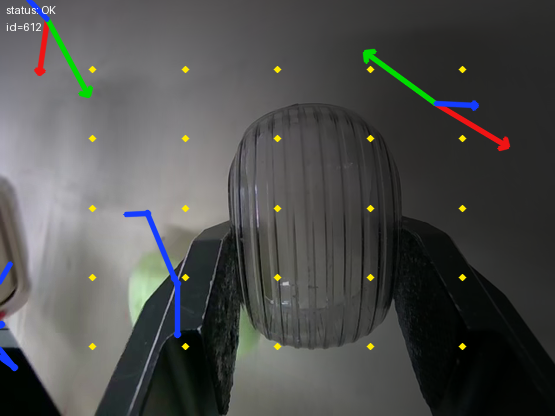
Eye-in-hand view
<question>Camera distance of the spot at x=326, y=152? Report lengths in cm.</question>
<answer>About 8 centimeters</answer>
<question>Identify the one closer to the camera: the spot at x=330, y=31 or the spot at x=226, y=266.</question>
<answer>The spot at x=226, y=266</answer>
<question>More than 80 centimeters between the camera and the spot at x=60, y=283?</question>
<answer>No</answer>
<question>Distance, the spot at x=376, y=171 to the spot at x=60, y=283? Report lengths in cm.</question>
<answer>About 34 centimeters</answer>
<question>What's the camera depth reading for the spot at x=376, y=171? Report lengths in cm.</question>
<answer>About 8 centimeters</answer>
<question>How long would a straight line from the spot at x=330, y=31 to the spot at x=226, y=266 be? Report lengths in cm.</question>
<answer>About 13 centimeters</answer>
